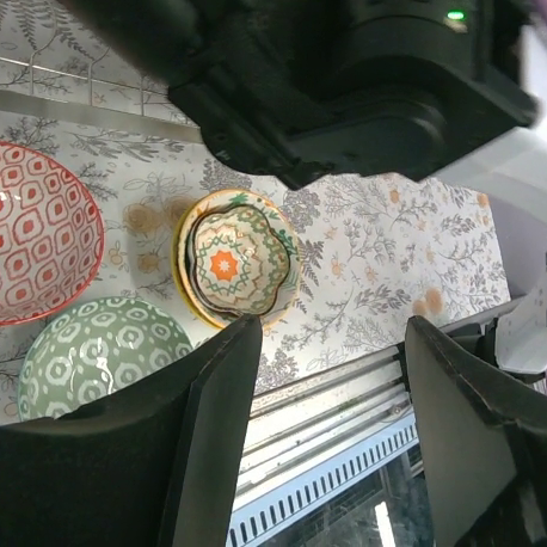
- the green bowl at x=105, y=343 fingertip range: 24.8 cm
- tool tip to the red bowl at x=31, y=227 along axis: 15.5 cm
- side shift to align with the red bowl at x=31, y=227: left 22.2 cm
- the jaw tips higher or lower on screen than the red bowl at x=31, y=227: lower
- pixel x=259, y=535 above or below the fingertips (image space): below
